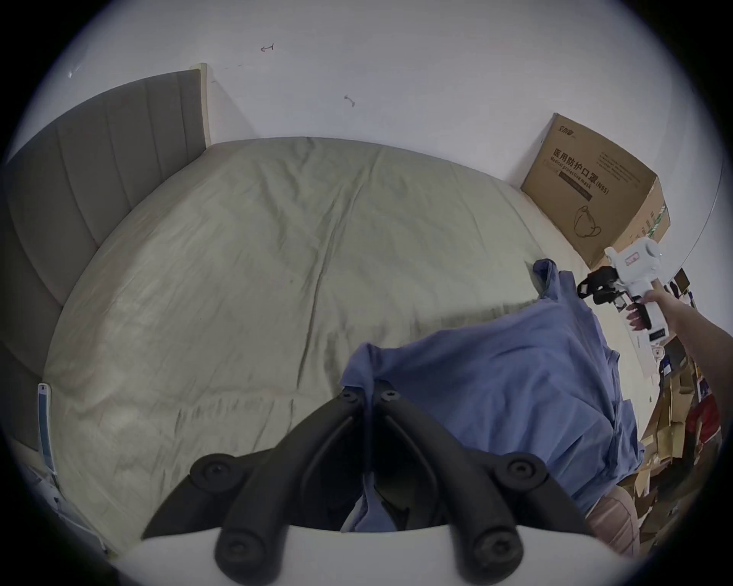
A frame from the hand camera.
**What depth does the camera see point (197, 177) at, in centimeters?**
I'd estimate 40.4 cm.

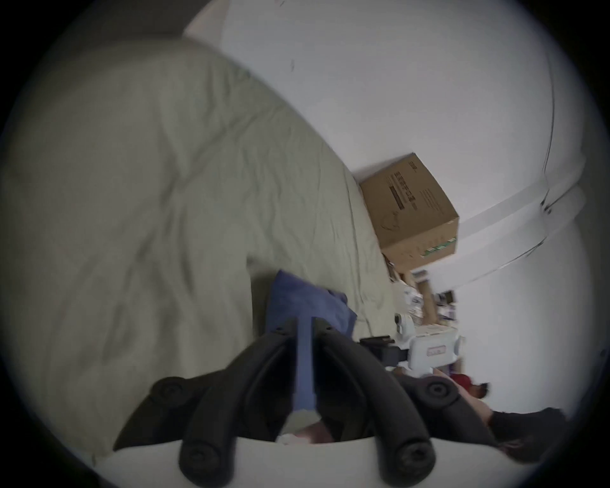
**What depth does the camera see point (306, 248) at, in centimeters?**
I'd estimate 35.3 cm.

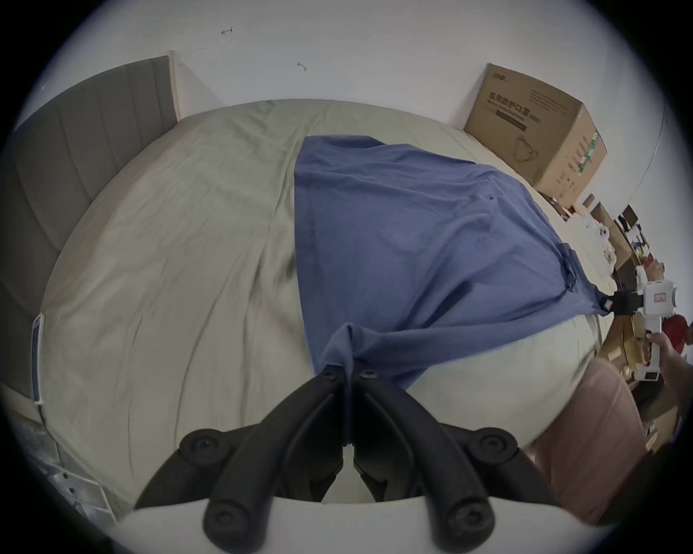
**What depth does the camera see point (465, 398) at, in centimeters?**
I'd estimate 13.5 cm.

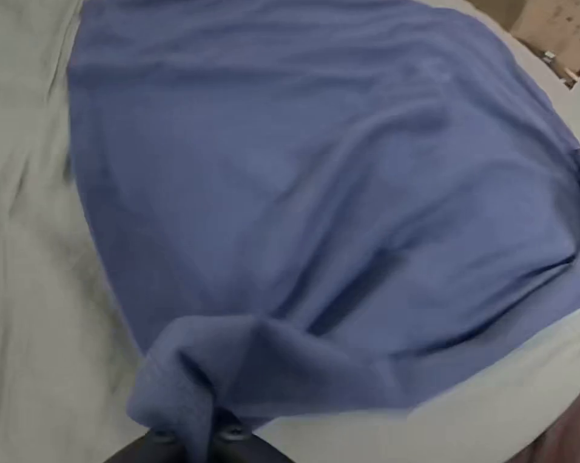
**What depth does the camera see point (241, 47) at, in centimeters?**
I'd estimate 26.4 cm.

